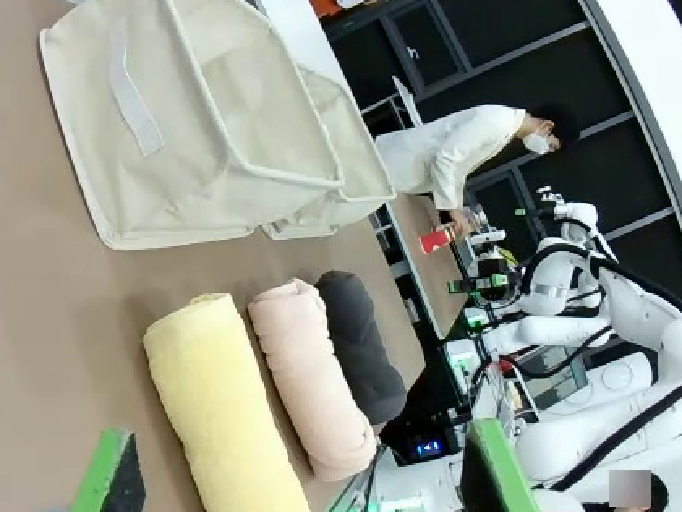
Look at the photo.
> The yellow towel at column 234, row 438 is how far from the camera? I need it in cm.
41.3
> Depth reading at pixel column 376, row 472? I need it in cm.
112.4
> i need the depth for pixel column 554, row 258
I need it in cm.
126.2
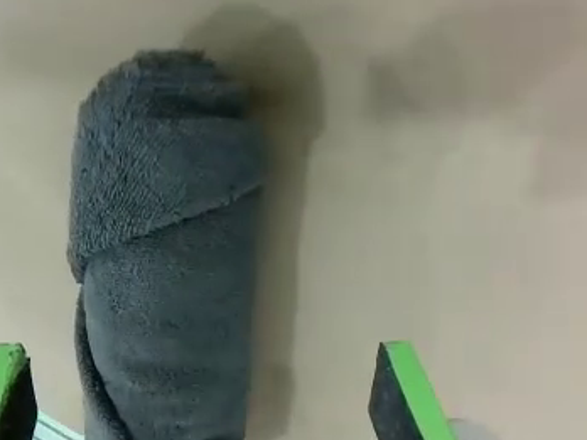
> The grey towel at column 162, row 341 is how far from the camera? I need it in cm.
22.8
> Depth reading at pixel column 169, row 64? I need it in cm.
21.4
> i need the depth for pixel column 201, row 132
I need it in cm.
20.7
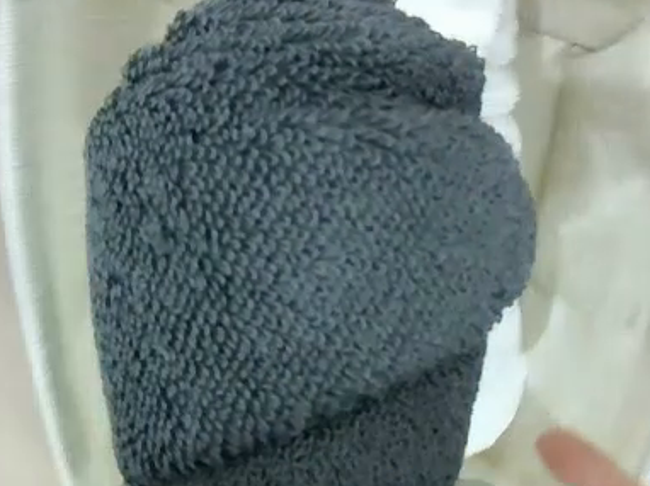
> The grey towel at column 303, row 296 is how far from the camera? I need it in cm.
8.3
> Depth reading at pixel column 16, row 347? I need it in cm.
31.6
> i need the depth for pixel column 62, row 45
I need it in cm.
16.3
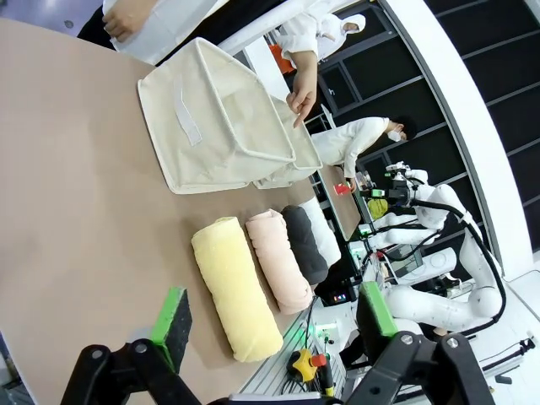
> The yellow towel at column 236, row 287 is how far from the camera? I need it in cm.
42.4
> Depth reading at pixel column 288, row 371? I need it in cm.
81.1
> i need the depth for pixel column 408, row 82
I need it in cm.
414.0
